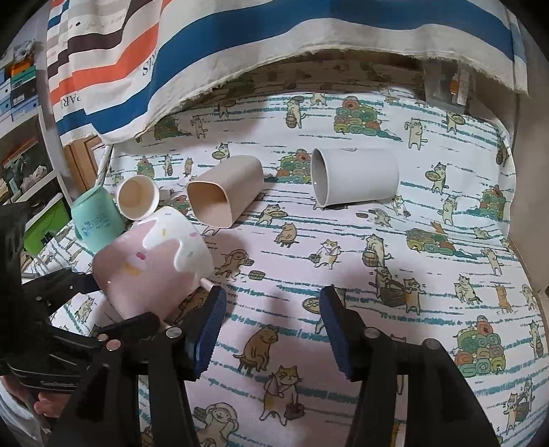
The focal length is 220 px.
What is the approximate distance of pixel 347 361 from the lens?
65mm

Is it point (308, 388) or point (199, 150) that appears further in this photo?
point (199, 150)

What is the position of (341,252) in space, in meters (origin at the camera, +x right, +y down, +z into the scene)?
(0.073, 0.030, 0.224)

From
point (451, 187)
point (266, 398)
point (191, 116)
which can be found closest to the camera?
point (266, 398)

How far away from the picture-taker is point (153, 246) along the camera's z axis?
147 mm

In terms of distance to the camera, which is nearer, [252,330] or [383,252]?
[252,330]

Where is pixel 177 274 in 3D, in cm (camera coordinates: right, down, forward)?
(-7.5, 3.9, 15.2)

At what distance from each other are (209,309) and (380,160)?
0.268 meters

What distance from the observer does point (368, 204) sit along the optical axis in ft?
0.961

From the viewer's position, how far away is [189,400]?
4.37 inches

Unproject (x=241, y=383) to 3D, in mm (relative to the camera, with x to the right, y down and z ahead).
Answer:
(-24, 115, 124)

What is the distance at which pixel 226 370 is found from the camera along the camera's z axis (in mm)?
134

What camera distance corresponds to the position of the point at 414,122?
255mm

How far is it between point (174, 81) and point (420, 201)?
1.388ft

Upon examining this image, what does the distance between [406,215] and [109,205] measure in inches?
18.70

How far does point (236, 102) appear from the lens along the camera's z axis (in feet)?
1.111

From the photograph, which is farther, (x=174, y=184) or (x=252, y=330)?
(x=174, y=184)

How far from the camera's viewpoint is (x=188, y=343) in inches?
2.70

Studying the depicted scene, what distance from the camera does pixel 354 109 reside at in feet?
0.926

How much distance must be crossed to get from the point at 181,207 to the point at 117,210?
0.399 ft

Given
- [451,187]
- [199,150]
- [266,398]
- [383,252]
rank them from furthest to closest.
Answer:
1. [199,150]
2. [451,187]
3. [383,252]
4. [266,398]

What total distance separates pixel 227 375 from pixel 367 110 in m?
0.365

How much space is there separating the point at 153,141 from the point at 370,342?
1.776ft
